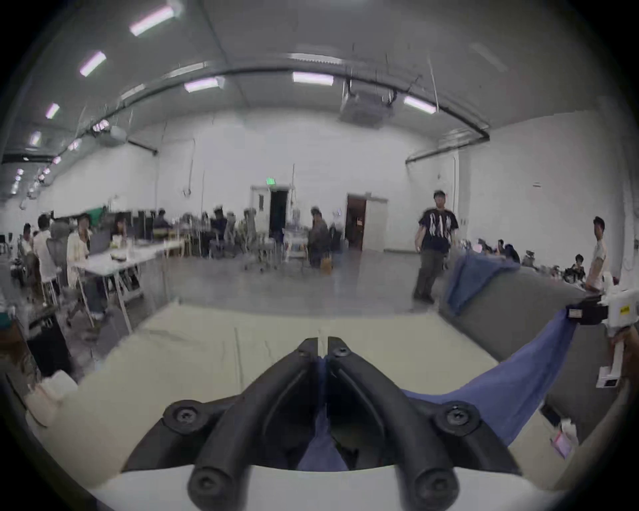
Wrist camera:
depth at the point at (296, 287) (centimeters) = 318.9
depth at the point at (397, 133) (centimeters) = 628.5
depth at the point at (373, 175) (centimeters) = 661.9
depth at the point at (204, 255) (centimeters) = 425.3
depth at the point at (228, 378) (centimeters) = 58.6
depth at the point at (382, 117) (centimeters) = 304.2
